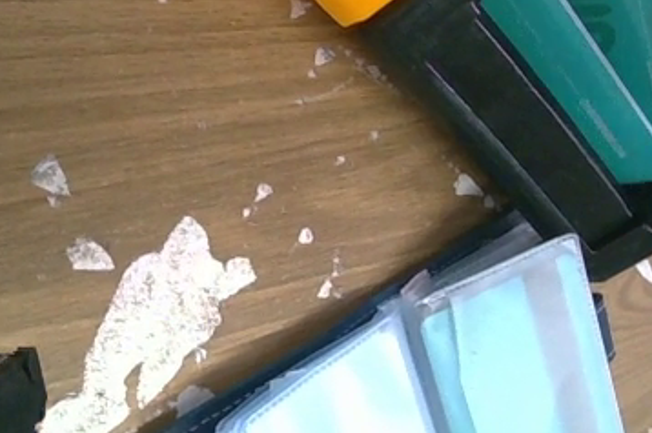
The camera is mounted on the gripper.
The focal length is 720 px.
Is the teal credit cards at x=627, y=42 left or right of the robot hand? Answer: right
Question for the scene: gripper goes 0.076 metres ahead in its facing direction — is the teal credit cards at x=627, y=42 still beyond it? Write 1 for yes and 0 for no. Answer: 1
